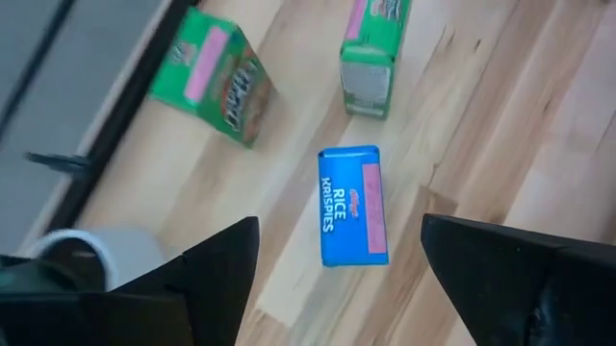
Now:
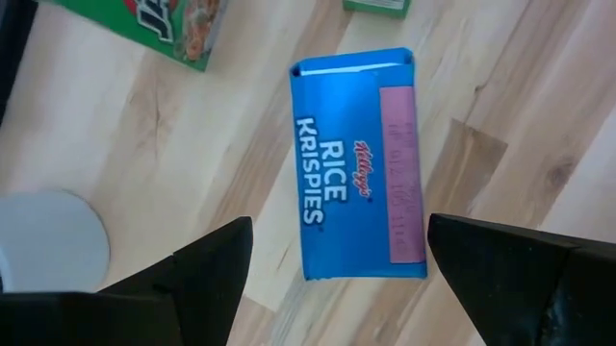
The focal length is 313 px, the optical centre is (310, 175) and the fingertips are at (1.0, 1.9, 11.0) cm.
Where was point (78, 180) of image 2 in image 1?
[151, 218]
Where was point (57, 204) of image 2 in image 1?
[135, 235]
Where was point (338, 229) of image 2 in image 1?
[341, 234]
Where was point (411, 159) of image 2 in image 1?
[378, 199]
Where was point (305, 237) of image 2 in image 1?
[323, 240]
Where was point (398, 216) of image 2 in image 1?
[372, 227]
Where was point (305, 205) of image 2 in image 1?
[324, 221]
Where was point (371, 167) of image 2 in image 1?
[358, 202]
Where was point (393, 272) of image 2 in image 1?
[371, 260]
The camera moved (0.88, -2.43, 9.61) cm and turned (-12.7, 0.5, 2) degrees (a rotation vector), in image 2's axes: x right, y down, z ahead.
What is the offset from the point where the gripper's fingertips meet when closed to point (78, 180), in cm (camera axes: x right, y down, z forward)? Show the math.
Same point in image 1: (151, 218)
Lens distortion: small
Corrected for the turn = (151, 218) rotated by (12.7, -0.5, -2) degrees = (149, 154)
Parallax in x = 149 - 78 = 71 px
Pixels from centre = 149 - 310 = -161 px
Depth = (focal length × move right - pixels from centre × move ahead) / parallax = (313 × 0.88 - (-161) × 9.61) / 71 = (275.44 - (-1547.21)) / 71 = 1822.65 / 71 = 25.7 cm
Right of the camera ≈ -19.4 cm
Down from the camera ≈ 0.4 cm
From the fingertips = (right, down, depth) - fingertips = (-19.4, 0.4, 25.7) - (1.0, 1.9, 11.0) = (-20.4, -1.5, 14.7) cm
If I closed now, would that point be between the fingertips? no
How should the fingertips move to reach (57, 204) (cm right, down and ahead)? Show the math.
Same point in image 1: (135, 235)
Lens distortion: small
Corrected for the turn = (135, 235) rotated by (12.7, -0.5, -2) degrees = (136, 171)
Parallax in x = 136 - 57 = 79 px
Pixels from centre = 136 - 310 = -174 px
Depth = (focal length × move right - pixels from centre × move ahead) / parallax = (313 × 0.88 - (-174) × 9.61) / 79 = (275.44 - (-1672.14)) / 79 = 1947.58 / 79 = 24.7 cm
Right of the camera ≈ -20.3 cm
Down from the camera ≈ 2.3 cm
From the fingertips = (right, down, depth) - fingertips = (-20.3, 2.3, 24.7) - (1.0, 1.9, 11.0) = (-21.3, 0.4, 13.7) cm
If I closed now, would that point be between the fingertips? no
